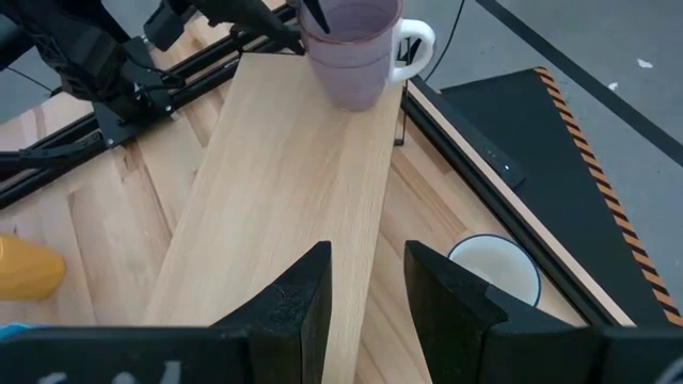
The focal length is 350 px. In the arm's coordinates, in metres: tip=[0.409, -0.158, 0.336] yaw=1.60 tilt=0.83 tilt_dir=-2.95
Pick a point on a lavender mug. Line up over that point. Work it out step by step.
Lavender mug: pixel (352, 53)
Spot straight below the gripper: (396, 333)
Offset right in the image: about -0.015 m
Offset up in the image: about 0.188 m
Image right, in the arm's axes = (cos(yaw), sin(yaw)) = (cos(1.60), sin(1.60)) = (-0.029, 1.000)
Image up, in the arm's axes = (-sin(yaw), cos(yaw)) = (-1.000, -0.029)
Move = offset right * image right + offset up * image up = -0.015 * (-0.029, 1.000) + 0.188 * (-1.000, -0.029) = (-0.188, -0.020) m
New position = tip + move = (0.409, -0.158) + (-0.188, -0.020) = (0.221, -0.178) m
Length of the move = sqrt((-0.188)^2 + (-0.020)^2) = 0.189 m
Lined up before moving (within 0.02 m)? 0.189 >= 0.02, so no
